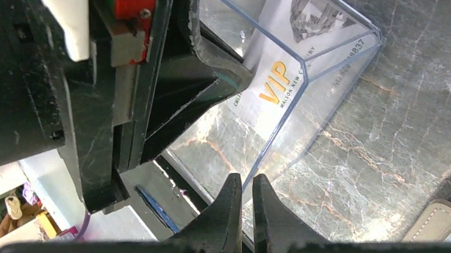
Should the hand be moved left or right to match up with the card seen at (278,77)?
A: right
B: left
A

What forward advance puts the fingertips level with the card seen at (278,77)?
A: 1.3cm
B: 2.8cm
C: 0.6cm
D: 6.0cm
D

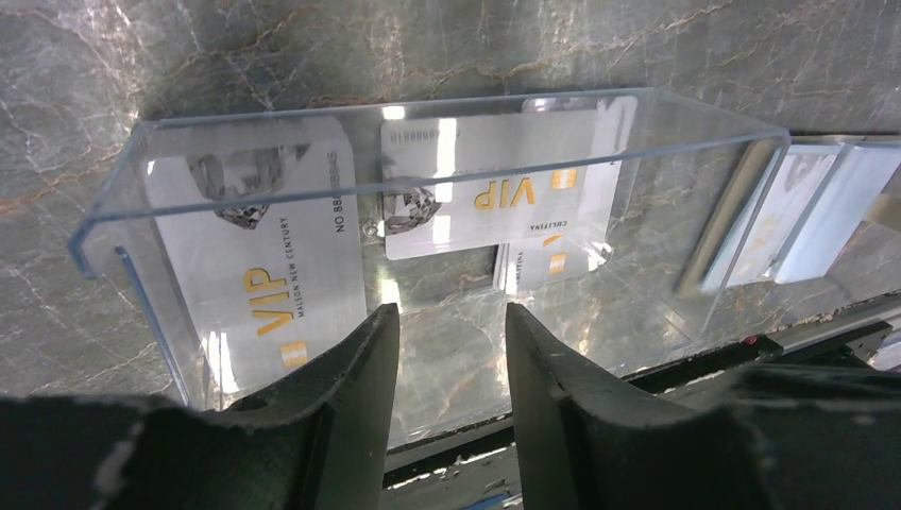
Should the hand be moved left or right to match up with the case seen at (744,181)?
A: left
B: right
B

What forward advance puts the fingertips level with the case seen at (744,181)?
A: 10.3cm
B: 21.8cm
A

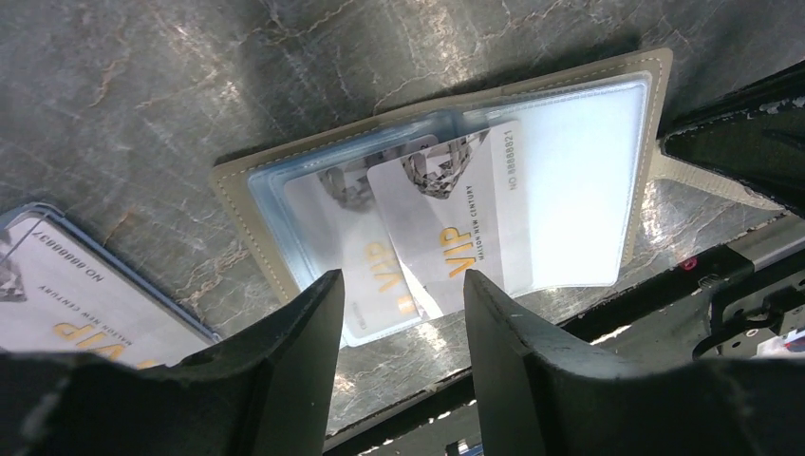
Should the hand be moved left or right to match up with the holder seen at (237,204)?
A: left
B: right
A

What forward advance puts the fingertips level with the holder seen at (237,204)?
2.0cm

